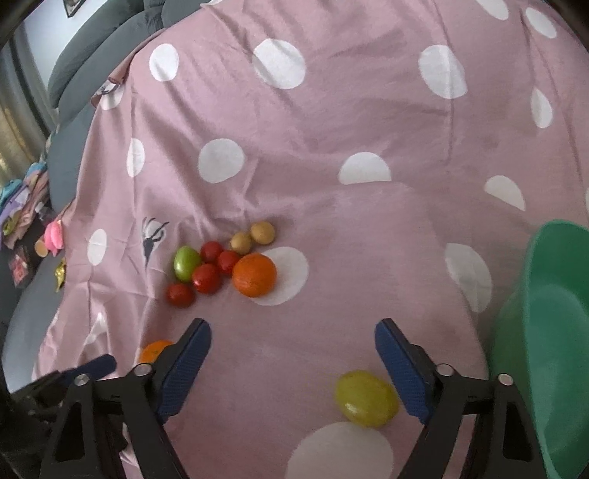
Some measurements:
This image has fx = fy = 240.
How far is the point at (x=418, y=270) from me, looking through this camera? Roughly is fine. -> Roughly 7 in.
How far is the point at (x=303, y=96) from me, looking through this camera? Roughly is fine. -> Roughly 10 in.
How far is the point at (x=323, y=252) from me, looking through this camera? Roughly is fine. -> Roughly 9 in.
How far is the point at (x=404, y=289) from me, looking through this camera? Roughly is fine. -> Roughly 7 in.
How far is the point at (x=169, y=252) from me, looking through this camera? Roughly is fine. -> Roughly 10 in.
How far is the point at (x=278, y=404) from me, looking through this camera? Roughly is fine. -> Roughly 6 in.
